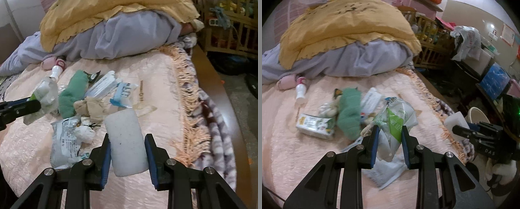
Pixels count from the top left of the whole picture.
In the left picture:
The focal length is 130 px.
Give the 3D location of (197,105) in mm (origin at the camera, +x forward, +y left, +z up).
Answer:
(218, -128, -2)

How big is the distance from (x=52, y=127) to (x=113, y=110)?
0.184 metres

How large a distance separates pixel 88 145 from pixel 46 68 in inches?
20.93

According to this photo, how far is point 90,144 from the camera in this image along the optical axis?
0.235m

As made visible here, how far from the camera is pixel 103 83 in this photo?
12.79 inches

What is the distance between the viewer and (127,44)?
32.9 centimetres

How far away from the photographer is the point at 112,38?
31.8 cm

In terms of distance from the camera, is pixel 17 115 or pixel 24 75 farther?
pixel 24 75

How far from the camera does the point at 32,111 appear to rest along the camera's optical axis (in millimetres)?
145

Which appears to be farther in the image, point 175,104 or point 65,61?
point 65,61

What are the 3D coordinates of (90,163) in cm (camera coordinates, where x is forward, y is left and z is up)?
(7.5, 2.5, -3.8)

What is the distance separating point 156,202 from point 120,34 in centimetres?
36.8

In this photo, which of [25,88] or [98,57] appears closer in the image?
[98,57]

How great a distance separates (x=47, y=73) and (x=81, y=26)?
11.69 inches

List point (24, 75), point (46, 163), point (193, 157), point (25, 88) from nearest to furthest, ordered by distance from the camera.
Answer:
point (193, 157)
point (46, 163)
point (25, 88)
point (24, 75)

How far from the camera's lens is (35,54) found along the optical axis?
570mm

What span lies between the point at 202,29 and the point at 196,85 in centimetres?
79.7

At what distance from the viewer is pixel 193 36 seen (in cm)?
36.7

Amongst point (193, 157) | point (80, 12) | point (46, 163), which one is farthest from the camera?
point (80, 12)

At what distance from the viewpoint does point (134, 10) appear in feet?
0.942

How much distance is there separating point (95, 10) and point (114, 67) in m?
0.217

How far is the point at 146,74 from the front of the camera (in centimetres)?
31.4

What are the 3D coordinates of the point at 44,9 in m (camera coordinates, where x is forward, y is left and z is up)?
(1.070, 1.103, 1.253)
